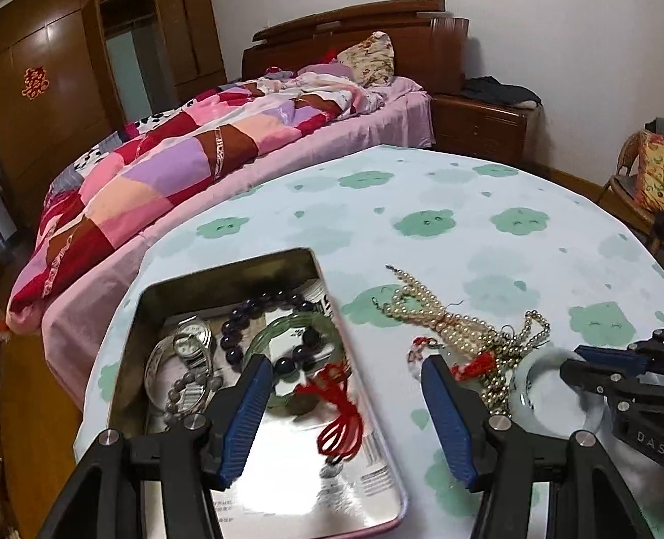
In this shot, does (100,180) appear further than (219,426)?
Yes

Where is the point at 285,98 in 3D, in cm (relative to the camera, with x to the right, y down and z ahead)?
(-20.9, -74.7, 120.9)

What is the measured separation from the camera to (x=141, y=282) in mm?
306

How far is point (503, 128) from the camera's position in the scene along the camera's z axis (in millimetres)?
1230

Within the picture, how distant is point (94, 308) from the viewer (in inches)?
24.47

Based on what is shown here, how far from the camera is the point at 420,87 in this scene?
1494mm

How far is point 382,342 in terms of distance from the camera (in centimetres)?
21.5

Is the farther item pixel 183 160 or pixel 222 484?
pixel 183 160

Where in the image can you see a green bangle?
[290,331]

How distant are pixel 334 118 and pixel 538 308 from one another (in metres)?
1.195

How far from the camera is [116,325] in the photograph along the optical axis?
0.847ft

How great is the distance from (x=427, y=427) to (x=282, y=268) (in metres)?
0.158

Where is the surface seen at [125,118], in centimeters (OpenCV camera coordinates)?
(-192.8, -141.0, 217.1)

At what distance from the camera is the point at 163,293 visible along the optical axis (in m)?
0.234

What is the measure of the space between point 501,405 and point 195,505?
175mm

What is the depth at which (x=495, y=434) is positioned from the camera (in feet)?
0.214

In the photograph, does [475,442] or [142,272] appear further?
[142,272]

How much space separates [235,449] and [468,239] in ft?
0.905
